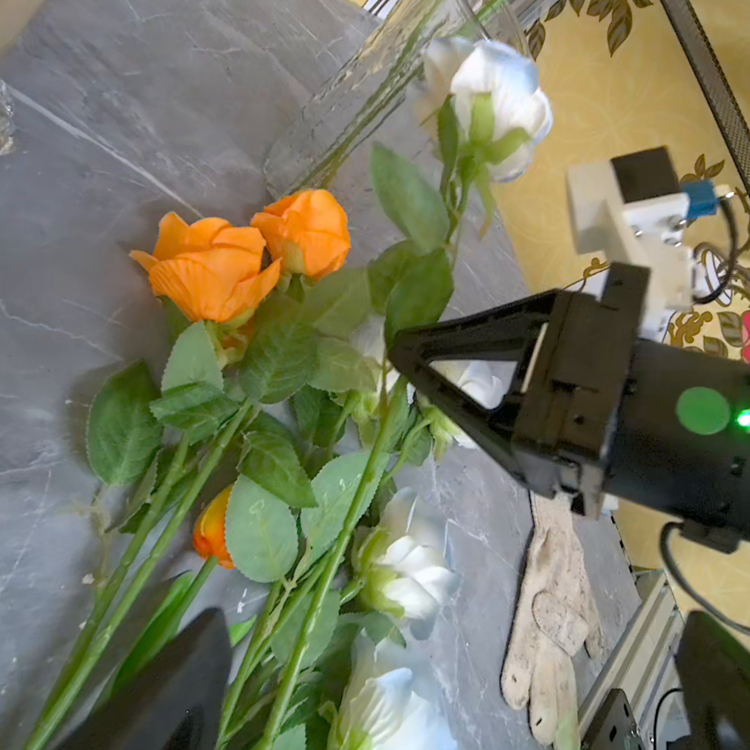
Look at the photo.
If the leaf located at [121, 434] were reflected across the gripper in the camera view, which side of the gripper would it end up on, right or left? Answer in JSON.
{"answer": "right"}
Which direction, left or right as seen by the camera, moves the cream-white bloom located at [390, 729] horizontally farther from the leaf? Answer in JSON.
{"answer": "right"}
